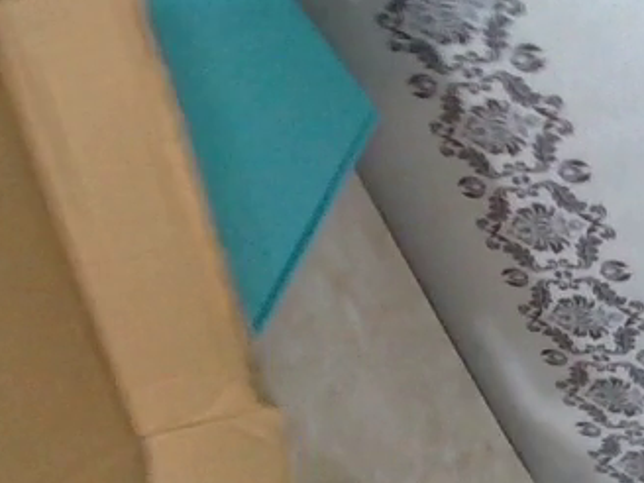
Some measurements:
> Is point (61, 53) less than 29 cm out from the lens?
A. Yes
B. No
A
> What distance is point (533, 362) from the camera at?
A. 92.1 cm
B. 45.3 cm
B
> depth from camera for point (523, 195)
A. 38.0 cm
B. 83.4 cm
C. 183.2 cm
A
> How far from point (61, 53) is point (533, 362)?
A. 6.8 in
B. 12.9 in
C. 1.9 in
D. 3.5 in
B
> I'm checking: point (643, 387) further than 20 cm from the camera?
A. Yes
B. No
A
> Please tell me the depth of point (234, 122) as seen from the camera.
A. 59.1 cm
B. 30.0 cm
B
